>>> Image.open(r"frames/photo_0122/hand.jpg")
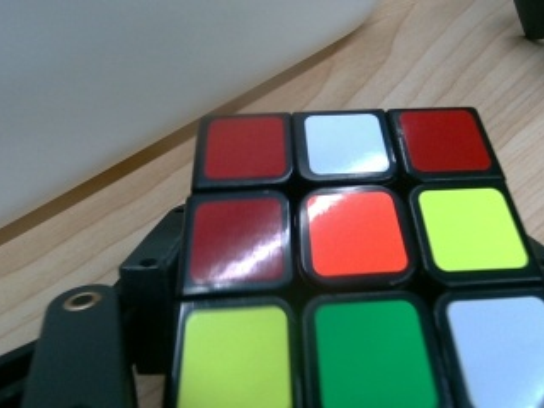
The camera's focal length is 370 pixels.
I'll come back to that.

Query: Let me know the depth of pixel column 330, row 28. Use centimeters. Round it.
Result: 15 cm
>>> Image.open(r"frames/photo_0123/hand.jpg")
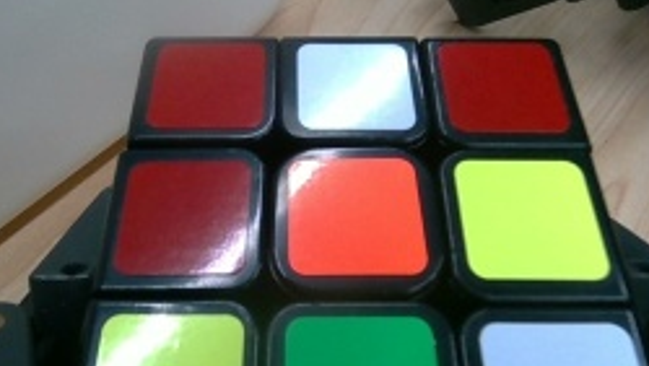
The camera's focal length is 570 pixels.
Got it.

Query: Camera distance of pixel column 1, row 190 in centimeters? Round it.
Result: 14 cm
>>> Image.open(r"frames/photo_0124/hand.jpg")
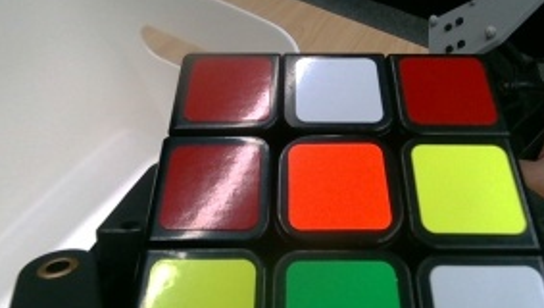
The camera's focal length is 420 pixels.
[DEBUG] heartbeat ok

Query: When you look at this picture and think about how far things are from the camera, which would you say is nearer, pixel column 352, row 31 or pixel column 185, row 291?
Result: pixel column 185, row 291
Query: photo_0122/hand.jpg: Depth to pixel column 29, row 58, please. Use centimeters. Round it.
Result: 9 cm
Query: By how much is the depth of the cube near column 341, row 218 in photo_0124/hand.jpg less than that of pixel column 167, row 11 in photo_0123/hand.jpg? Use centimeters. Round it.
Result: 9 cm
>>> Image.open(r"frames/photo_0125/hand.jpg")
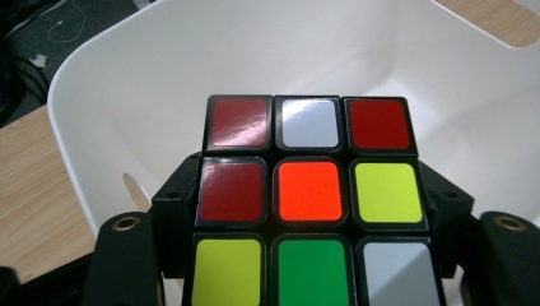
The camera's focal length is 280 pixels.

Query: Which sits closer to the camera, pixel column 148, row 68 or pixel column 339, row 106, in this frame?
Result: pixel column 339, row 106
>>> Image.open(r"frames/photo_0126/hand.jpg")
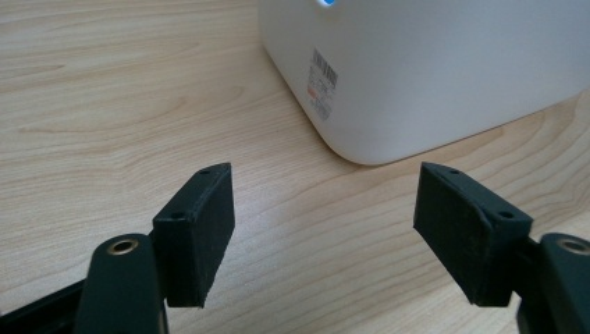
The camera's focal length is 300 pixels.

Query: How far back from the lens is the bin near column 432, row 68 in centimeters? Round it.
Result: 13 cm
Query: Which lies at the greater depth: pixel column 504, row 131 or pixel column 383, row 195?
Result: pixel column 504, row 131
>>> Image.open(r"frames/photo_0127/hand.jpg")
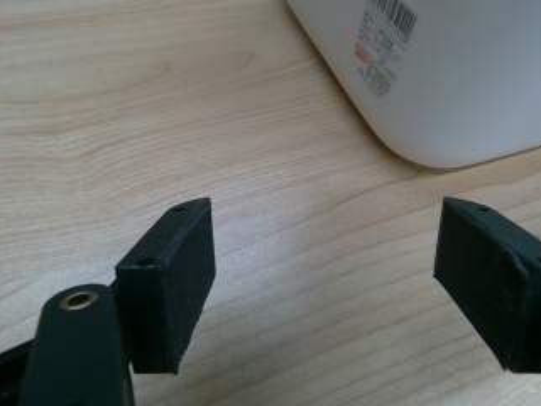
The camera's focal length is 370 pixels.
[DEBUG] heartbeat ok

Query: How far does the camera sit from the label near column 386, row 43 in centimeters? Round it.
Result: 13 cm
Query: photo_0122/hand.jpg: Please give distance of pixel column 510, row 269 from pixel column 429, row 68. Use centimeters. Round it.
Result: 12 cm
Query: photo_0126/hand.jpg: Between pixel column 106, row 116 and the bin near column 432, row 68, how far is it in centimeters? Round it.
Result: 20 cm
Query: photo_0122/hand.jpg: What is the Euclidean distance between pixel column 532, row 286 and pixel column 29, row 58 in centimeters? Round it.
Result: 12 cm
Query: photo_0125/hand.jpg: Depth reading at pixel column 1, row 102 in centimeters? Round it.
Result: 114 cm
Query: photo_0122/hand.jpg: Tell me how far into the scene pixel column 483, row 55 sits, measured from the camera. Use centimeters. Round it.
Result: 16 cm
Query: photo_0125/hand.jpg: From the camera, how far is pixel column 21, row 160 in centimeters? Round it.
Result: 29 cm
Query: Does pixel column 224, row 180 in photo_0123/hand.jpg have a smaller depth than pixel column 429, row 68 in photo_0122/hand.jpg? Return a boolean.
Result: true
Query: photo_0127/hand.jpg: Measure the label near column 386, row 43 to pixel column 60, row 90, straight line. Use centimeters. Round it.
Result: 14 cm
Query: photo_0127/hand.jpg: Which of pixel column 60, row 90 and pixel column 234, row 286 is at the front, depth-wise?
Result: pixel column 234, row 286
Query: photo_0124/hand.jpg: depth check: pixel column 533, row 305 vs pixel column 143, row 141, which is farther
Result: pixel column 143, row 141
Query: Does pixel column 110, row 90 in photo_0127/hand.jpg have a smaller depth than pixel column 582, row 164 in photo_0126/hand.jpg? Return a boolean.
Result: true
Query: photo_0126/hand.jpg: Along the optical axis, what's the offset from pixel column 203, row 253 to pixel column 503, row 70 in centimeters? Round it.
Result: 8 cm
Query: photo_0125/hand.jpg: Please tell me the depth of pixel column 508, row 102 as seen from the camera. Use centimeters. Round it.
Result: 20 cm
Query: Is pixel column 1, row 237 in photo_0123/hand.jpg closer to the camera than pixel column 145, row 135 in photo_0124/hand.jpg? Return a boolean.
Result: true
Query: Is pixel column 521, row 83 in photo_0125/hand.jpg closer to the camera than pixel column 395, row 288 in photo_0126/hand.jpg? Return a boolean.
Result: false
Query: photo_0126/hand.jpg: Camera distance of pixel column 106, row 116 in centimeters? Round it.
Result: 20 cm
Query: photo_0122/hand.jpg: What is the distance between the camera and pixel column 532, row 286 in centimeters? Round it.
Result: 6 cm
